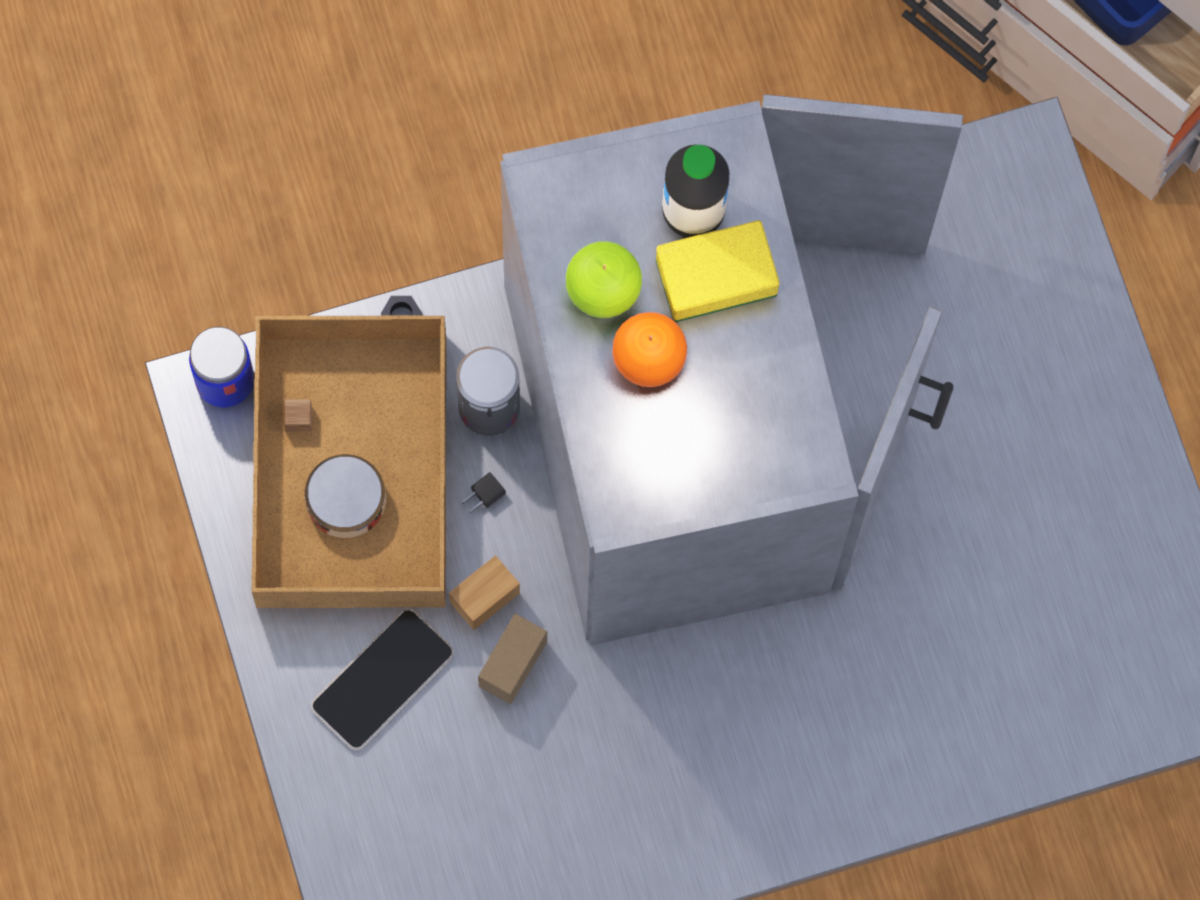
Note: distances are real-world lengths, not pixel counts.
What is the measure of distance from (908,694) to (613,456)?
53.7 cm

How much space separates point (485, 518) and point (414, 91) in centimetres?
118.2

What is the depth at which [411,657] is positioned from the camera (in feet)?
14.01

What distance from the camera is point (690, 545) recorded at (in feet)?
12.96

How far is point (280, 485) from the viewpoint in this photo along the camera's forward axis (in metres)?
4.32

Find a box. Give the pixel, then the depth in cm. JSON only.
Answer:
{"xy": [512, 658], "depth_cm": 422.6}

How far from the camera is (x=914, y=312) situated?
4387mm

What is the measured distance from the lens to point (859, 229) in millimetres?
4344

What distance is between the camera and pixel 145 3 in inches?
212.16

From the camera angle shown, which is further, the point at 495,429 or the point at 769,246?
the point at 495,429

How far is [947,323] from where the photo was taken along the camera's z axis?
438.4 centimetres

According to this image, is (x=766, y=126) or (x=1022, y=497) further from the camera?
(x=1022, y=497)

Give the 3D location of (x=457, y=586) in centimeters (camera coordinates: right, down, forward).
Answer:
(-14.9, 14.3, 425.4)

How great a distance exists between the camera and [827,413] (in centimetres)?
393.2

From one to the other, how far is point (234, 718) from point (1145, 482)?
1.35 m

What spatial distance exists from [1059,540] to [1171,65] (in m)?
0.95

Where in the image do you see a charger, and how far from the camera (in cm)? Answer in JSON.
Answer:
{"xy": [486, 491], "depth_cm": 431.1}

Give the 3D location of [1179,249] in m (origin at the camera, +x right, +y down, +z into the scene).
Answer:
(0.759, -0.263, 5.317)
